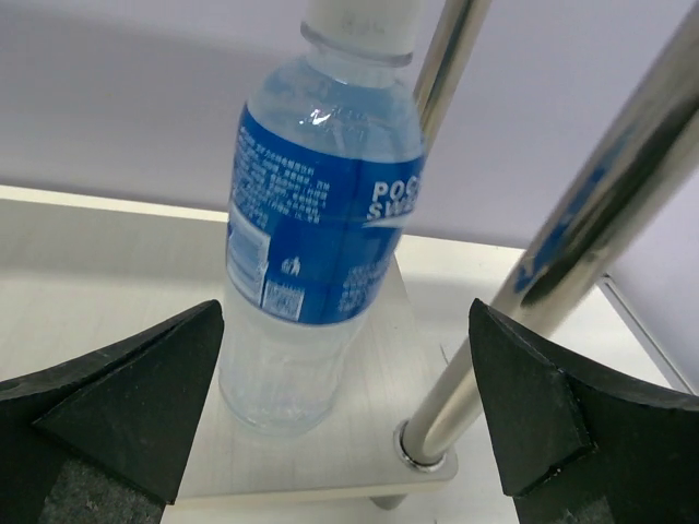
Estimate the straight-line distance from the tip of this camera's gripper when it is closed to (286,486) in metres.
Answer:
0.108

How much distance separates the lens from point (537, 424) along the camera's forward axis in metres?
0.090

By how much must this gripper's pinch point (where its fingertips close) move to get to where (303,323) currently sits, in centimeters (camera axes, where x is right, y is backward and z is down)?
(-1.5, -0.7, 0.5)

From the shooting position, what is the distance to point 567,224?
136mm

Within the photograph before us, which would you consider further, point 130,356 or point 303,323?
point 303,323

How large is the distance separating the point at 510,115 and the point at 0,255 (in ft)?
1.366

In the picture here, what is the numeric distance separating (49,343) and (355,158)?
0.204m

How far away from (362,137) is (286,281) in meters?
0.053

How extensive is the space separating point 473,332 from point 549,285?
0.099 ft

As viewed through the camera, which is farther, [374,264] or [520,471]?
[374,264]

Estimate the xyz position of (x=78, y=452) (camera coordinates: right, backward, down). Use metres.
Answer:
(-0.050, -0.075, 0.034)

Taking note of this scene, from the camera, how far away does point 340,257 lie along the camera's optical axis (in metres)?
0.136

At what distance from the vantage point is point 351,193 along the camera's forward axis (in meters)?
0.123

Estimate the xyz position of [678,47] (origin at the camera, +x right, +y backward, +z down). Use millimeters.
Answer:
(81, -107, -53)

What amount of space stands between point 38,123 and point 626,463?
44.6 cm

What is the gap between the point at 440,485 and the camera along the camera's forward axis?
227 millimetres

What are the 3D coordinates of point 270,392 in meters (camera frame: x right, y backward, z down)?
(-0.041, -0.199, 0.062)

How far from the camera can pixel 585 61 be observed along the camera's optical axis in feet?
1.263

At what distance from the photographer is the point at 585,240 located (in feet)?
0.435

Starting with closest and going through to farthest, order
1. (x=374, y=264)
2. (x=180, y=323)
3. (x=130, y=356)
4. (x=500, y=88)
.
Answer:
1. (x=130, y=356)
2. (x=180, y=323)
3. (x=374, y=264)
4. (x=500, y=88)

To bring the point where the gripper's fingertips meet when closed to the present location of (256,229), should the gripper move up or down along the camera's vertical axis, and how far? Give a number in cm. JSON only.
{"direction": "up", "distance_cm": 2.8}

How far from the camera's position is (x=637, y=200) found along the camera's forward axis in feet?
0.397

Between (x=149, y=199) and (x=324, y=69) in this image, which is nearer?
(x=324, y=69)

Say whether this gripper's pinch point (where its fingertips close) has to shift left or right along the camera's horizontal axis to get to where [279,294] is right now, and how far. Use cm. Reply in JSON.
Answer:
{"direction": "left", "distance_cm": 2.2}

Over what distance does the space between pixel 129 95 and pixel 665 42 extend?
468 mm

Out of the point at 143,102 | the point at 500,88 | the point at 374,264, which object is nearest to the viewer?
the point at 374,264

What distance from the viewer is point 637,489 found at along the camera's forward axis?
61 millimetres
